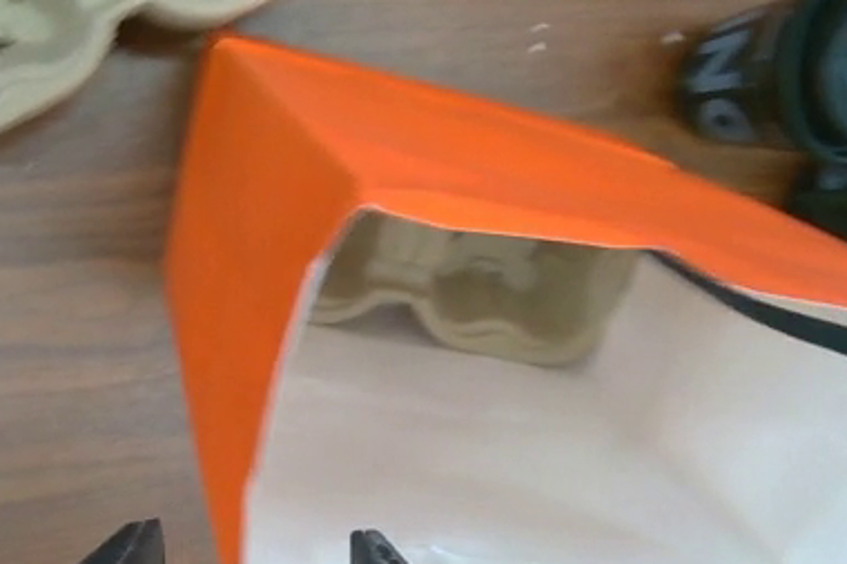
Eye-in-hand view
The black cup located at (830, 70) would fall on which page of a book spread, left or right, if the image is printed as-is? right
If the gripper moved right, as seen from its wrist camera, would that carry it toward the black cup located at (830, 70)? yes
